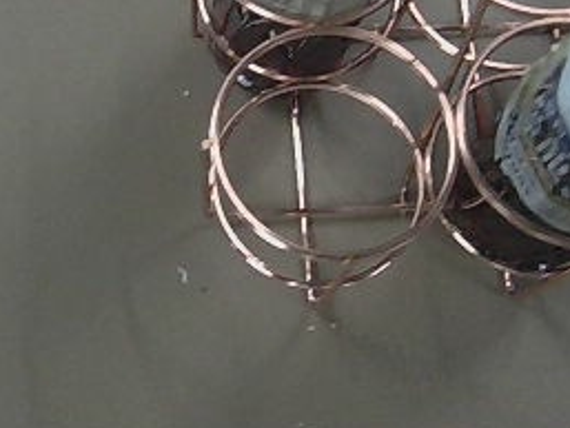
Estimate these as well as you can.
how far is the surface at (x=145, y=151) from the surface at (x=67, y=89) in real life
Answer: It comes to 0.048 m.
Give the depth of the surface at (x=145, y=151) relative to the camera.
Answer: Looks like 0.474 m.
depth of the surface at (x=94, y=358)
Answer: Estimated at 0.451 m.
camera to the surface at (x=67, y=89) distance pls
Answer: Around 0.479 m.
